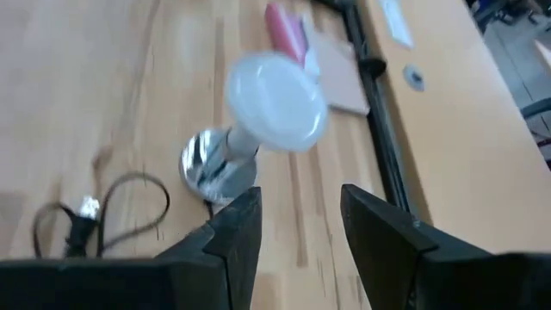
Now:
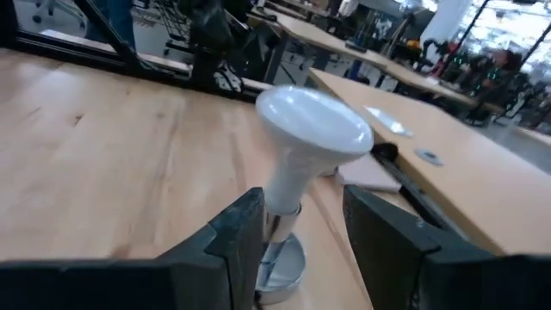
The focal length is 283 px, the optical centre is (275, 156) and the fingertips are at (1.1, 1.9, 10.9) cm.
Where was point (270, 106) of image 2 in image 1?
[238, 79]
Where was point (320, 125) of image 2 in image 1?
[276, 116]
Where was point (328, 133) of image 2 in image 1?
[281, 127]
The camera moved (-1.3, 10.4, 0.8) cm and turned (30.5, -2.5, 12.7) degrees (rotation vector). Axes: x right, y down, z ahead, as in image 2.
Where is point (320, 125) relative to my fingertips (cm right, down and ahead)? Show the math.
Same point in image 1: (276, 116)
Lens distortion: small
With the camera's turn undone = (276, 116) rotated by (-30.5, 2.5, -12.7) degrees = (297, 271)
Parallax in y = 271 - 125 = 146 px
Pixels from centre = 271 - 156 = 115 px
Depth = (focal length * move down - pixels from centre * move ahead) / parallax = (283 * 10.4 - 115 * 0.8) / 146 = (2943.2 - 92) / 146 = 2851.2 / 146 = 19.5 cm
Right of the camera = (x - centre x) * depth / focal length = (320 - 275) * 19.5 / 283 = 3.1 cm
Down from the camera = (y - centre y) * depth / focal length = (125 - 156) * 19.5 / 283 = -2.1 cm
From the fingertips = (right, down, depth) - fingertips = (3.1, -2.1, 19.5) - (1.1, 1.9, 10.9) = (2.0, -4.0, 8.6) cm
Would the fingertips close on that exact spot? no
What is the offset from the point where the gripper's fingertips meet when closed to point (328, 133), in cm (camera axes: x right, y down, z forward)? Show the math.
Same point in image 1: (281, 127)
Lens distortion: small
With the camera's turn undone = (281, 127) rotated by (-30.5, 2.5, -12.7) degrees = (306, 282)
Parallax in y = 282 - 133 = 149 px
Pixels from centre = 282 - 156 = 126 px
Depth = (focal length * move down - pixels from centre * move ahead) / parallax = (283 * 10.4 - 126 * 0.8) / 149 = (2943.2 - 100.8) / 149 = 2842.4 / 149 = 19.1 cm
Right of the camera = (x - centre x) * depth / focal length = (328 - 275) * 19.1 / 283 = 3.6 cm
Down from the camera = (y - centre y) * depth / focal length = (133 - 156) * 19.1 / 283 = -1.6 cm
From the fingertips = (right, down, depth) - fingertips = (3.6, -1.6, 19.1) - (1.1, 1.9, 10.9) = (2.5, -3.5, 8.2) cm
Would the fingertips close on that exact spot? no
